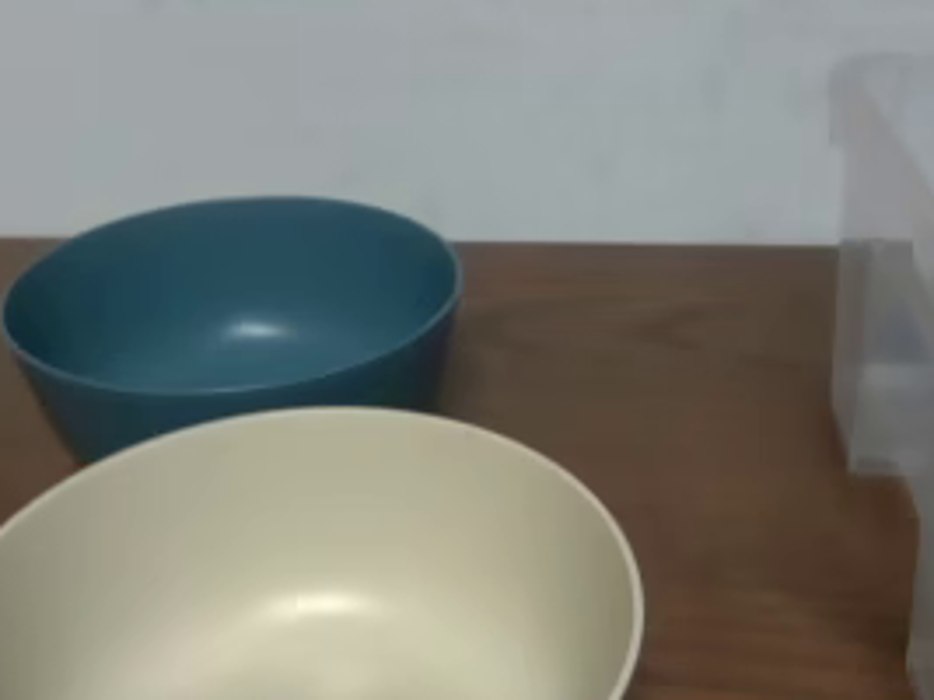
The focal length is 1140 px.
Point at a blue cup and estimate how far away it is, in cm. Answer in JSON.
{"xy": [253, 302], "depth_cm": 48.2}
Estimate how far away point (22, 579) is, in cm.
28.5
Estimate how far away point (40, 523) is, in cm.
29.3
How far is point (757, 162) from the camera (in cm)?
57.4
